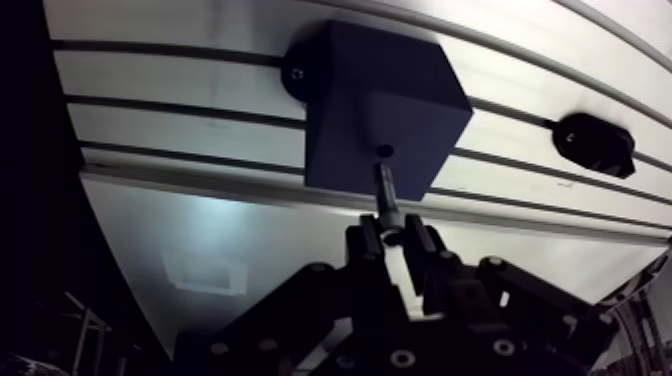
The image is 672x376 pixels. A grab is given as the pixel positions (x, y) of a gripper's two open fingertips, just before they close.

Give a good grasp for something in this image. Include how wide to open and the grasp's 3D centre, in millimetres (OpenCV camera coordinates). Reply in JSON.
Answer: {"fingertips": [[572, 165], [626, 116]], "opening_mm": 70, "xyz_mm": [244, -44, 270]}

